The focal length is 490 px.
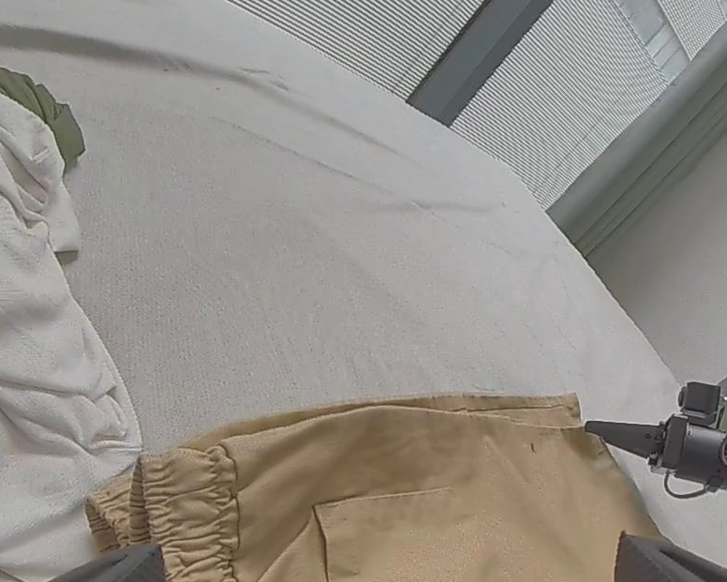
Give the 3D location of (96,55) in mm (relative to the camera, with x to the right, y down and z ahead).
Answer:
(-262, -231, 413)

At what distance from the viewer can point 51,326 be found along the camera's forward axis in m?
0.19

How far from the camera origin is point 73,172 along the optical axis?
295 millimetres

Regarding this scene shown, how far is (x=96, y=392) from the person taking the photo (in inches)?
7.73

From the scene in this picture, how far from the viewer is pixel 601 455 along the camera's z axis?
1.484 ft

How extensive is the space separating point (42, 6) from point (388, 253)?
45.7 centimetres

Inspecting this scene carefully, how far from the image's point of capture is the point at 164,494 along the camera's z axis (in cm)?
14.3

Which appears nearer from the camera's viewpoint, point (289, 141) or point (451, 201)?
point (289, 141)

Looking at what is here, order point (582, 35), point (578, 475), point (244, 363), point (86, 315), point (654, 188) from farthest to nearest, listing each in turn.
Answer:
point (654, 188)
point (582, 35)
point (578, 475)
point (244, 363)
point (86, 315)

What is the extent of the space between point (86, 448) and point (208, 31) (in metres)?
0.69

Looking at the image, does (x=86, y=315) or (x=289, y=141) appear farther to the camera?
(x=289, y=141)

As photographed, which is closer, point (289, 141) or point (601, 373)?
point (289, 141)

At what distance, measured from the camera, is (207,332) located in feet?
0.92

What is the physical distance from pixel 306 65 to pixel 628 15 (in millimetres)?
1092

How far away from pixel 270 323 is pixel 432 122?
43.27 inches

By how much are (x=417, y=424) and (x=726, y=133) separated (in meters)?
2.04

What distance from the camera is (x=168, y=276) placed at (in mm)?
290

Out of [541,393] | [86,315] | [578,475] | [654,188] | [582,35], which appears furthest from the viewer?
[654,188]

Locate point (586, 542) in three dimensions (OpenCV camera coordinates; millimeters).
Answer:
(185, 209, 351)

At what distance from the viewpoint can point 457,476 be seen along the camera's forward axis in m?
0.30

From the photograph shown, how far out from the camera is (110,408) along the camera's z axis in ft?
0.65

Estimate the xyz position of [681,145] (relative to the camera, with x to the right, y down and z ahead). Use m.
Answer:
(1.206, -0.562, 1.596)

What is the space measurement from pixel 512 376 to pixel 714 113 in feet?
5.70
